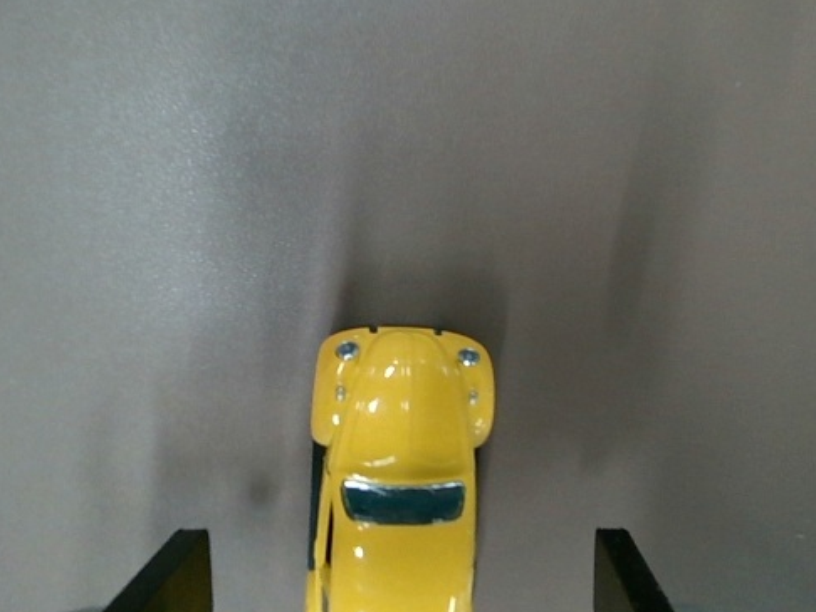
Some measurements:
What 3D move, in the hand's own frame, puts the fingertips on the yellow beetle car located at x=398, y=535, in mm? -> I'd say 1 mm to the left, 5 mm up and 8 mm back.
